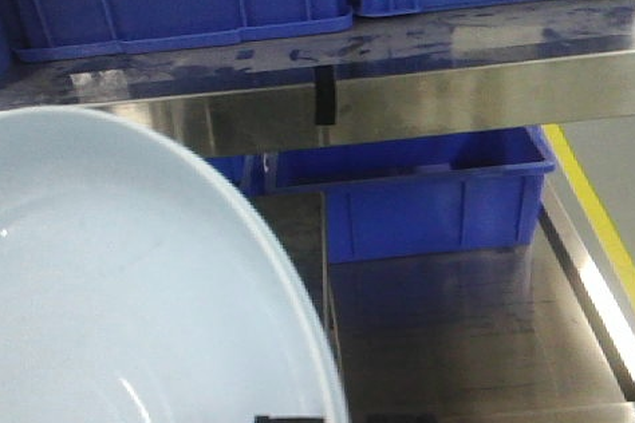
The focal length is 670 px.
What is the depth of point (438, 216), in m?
1.155
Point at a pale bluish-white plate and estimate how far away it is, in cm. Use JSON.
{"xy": [114, 315], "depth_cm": 16.9}
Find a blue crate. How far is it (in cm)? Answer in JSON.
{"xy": [456, 192], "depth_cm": 112.3}
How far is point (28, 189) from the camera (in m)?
0.171
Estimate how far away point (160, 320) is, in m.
0.164
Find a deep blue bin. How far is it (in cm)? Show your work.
Pixel: (78, 20)
Opposite edges: (23, 22), (351, 22)
Apparent size = 351 - 23 = 328 px
Real size ≈ 33.1 cm
Depth = focal length × real size / apparent size = 670 × 33.1 / 328 = 67.6 cm
